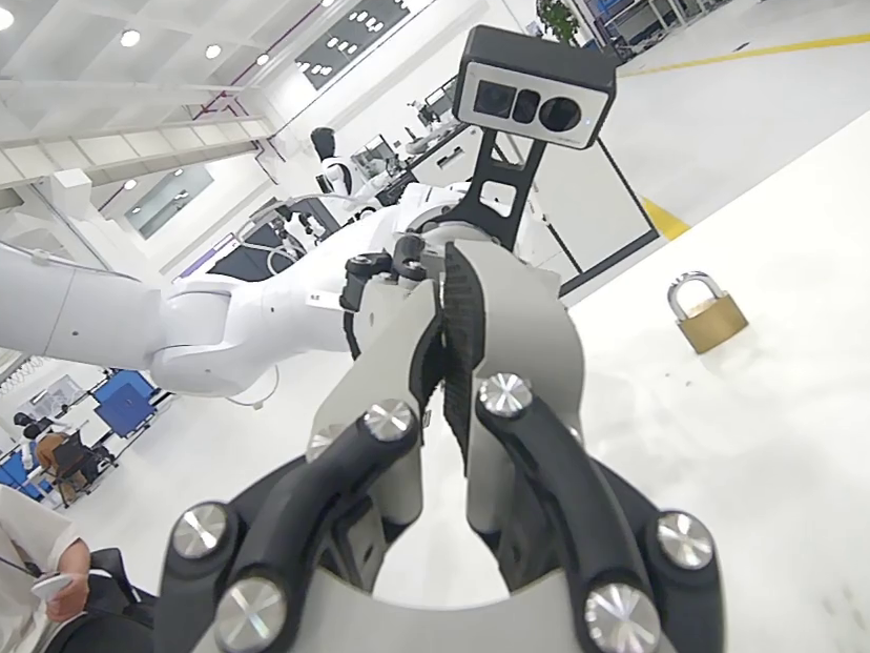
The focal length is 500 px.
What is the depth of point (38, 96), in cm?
455.0
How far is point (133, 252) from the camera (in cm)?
565.0
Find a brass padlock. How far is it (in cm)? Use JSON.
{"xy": [713, 319], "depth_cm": 38.4}
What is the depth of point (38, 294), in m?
0.44
